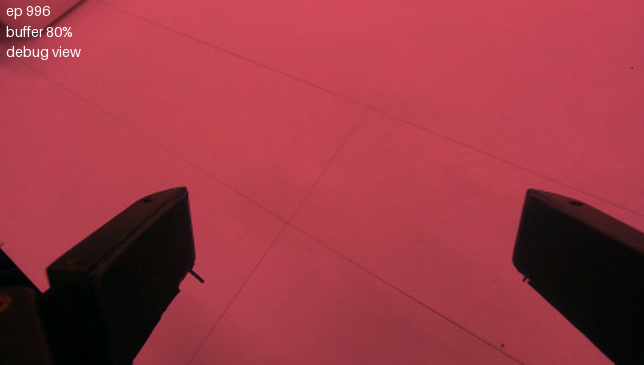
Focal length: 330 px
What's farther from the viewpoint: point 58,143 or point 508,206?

point 58,143

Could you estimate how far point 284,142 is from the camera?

22 centimetres from the camera.

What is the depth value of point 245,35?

Roughly 27 centimetres.

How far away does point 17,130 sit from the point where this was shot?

Point 17,130 sits about 26 centimetres away.

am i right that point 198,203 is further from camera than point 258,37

No

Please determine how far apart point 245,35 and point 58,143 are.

approx 16 centimetres

